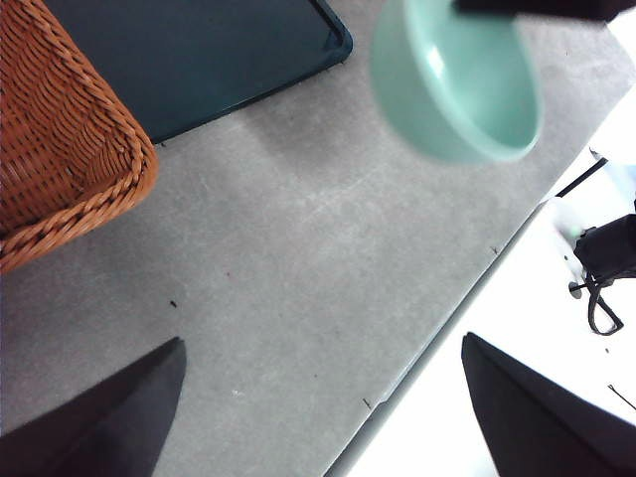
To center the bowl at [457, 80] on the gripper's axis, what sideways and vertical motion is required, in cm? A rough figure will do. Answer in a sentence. Shift 9 centimeters right and 6 centimeters up.
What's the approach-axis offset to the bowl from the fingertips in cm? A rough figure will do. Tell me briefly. Roughly 24 centimeters ahead of the tips.
